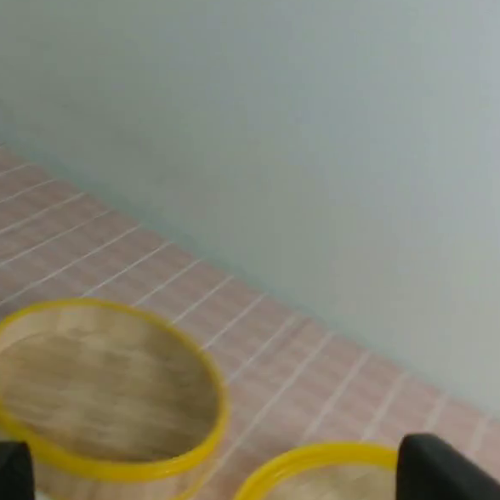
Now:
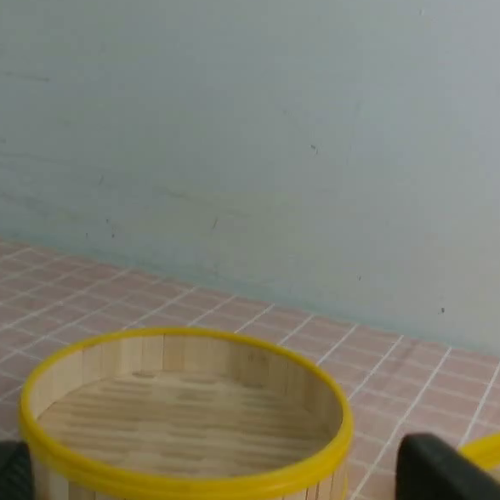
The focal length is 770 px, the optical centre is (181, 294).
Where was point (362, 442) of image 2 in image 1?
[235, 419]
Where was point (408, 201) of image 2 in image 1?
[325, 211]
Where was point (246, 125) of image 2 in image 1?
[208, 105]
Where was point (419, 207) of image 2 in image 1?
[333, 218]
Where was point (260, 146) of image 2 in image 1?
[216, 127]
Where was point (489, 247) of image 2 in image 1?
[378, 264]
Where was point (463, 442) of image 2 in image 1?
[310, 427]
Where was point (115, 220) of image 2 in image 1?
[78, 146]
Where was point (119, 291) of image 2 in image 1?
[71, 218]
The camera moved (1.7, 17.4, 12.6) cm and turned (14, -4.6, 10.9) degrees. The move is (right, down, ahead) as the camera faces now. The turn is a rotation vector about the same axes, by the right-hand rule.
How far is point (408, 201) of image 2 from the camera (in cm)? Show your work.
Match in image 1: (325, 211)
Lens distortion: small
With the camera's turn undone = (325, 211) rotated by (-14, 4.6, -10.9) degrees = (389, 367)
Shift in y = 367 - 201 = 166 px
Pixels from centre = 367 - 294 = 73 px
Depth = (focal length · move down - pixels from centre · move ahead) / shift = (770 · 17.4 - 73 · 12.6) / 166 = (13398 - 919.8) / 166 = 12478.2 / 166 = 75.2 cm
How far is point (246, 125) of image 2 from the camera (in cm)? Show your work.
Match in image 1: (208, 105)
Lens distortion: small
With the camera's turn undone = (208, 105) rotated by (-14, 4.6, -10.9) degrees = (251, 288)
Shift in y = 288 - 125 = 163 px
Pixels from centre = 288 - 294 = -6 px
Depth = (focal length · move down - pixels from centre · move ahead) / shift = (770 · 17.4 - (-6) · 12.6) / 163 = (13398 - (-75.6)) / 163 = 13473.6 / 163 = 82.7 cm
